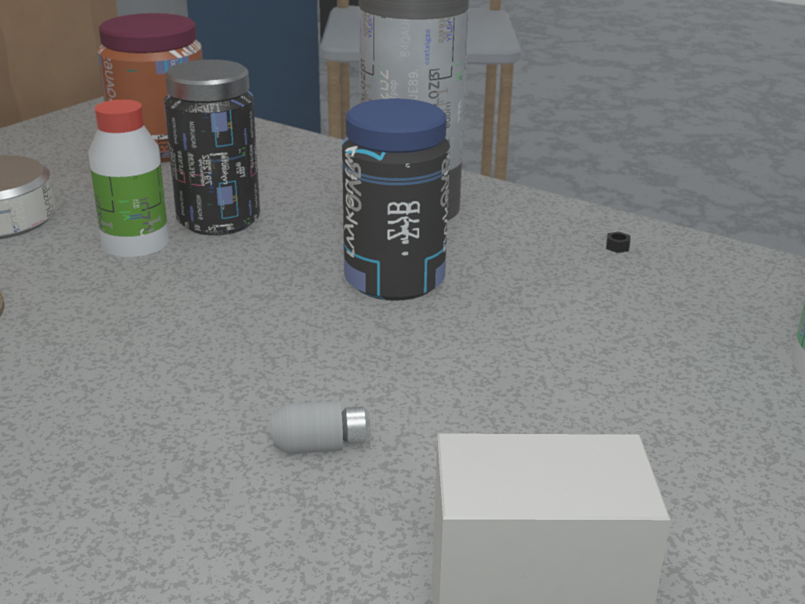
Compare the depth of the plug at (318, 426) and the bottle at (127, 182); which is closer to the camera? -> The plug.
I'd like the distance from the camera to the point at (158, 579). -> About 42.1 centimetres.
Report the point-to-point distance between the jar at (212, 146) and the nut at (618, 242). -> About 28.6 centimetres.
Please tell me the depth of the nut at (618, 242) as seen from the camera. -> About 69.5 centimetres.
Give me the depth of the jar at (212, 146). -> About 67.8 centimetres.
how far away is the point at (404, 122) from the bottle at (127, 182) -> About 19.7 centimetres.
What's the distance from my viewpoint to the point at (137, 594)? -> About 41.3 centimetres.
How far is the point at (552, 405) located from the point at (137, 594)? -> About 23.5 centimetres.
